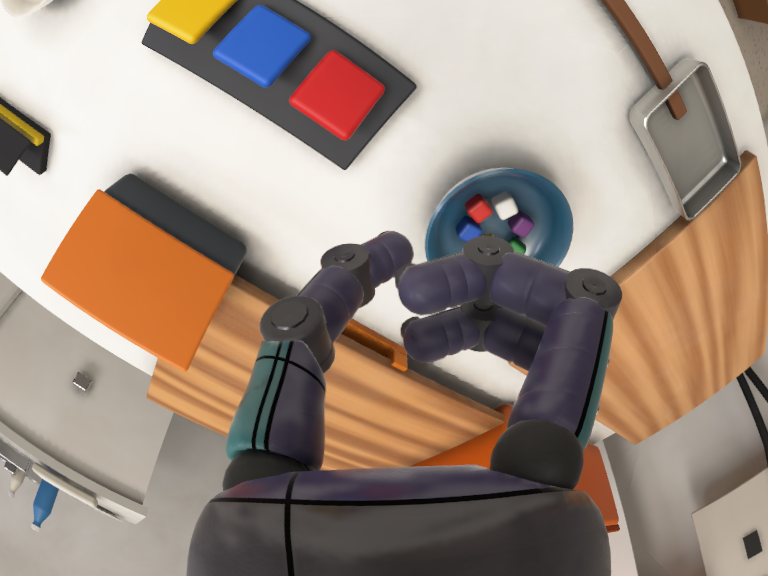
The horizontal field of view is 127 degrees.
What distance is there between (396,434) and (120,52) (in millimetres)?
489

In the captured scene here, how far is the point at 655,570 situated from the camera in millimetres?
503

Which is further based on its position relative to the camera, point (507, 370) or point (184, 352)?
point (507, 370)

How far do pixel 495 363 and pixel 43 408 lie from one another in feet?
4.027

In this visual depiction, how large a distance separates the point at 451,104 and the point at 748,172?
0.302 meters

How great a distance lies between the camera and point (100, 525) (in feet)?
3.823

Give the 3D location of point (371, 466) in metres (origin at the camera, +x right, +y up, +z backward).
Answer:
(-0.019, -0.278, -0.492)

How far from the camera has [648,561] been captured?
1.762 ft

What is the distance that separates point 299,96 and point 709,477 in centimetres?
116.6

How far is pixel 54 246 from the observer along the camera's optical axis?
0.270 metres

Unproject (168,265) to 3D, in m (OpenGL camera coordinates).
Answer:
(-0.150, 0.016, -0.210)

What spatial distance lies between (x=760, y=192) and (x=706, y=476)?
33.54 inches

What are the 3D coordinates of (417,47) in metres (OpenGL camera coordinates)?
(0.021, 0.149, -0.179)

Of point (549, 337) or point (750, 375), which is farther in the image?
point (750, 375)

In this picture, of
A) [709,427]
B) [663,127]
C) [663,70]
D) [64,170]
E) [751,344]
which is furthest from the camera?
[709,427]

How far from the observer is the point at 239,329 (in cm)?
29.3

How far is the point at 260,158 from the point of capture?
228 mm

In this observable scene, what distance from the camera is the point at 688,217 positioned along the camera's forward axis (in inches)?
8.57

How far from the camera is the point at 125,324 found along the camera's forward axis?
186 mm

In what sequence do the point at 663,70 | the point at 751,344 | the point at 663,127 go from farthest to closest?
the point at 751,344, the point at 663,127, the point at 663,70

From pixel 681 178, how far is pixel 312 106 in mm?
304

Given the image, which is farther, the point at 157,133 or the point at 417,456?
the point at 417,456

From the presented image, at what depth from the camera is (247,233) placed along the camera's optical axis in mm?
269
